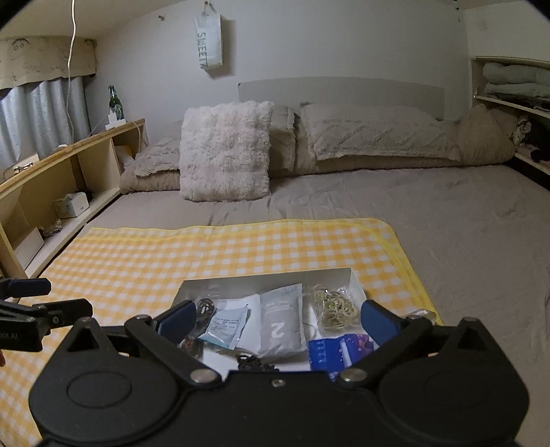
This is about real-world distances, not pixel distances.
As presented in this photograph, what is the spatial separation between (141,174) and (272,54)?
0.855 metres

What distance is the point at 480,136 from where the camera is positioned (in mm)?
886

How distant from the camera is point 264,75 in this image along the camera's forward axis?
109.8cm

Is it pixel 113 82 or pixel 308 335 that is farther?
pixel 113 82

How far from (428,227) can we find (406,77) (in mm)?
997

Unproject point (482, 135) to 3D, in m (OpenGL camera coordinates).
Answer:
(0.990, 0.501, -0.885)

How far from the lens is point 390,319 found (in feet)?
0.336

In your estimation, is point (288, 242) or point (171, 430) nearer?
point (171, 430)

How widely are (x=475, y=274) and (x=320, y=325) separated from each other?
1.193ft

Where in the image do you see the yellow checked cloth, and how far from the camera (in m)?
[171,254], 0.623 m

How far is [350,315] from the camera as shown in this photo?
371 mm

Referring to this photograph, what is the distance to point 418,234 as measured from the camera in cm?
57.9

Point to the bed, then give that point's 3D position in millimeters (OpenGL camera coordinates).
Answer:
(447, 213), at (495, 73, -641)

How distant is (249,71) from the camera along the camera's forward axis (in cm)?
108.4

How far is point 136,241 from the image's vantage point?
683mm

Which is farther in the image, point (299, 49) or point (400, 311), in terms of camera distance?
point (299, 49)

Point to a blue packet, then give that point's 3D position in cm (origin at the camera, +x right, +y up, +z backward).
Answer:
(339, 350), at (7.5, -14.1, -29.6)

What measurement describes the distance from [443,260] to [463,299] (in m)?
0.123

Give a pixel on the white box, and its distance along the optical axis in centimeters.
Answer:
[355,281], 41.6 centimeters

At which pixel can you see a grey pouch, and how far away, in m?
[282, 323], 0.372 m

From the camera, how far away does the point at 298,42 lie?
0.997m

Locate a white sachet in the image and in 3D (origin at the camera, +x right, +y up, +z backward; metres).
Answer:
(225, 325), at (-0.089, -0.144, -0.400)

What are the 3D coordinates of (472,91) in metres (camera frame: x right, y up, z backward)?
(1.159, 0.881, -1.012)
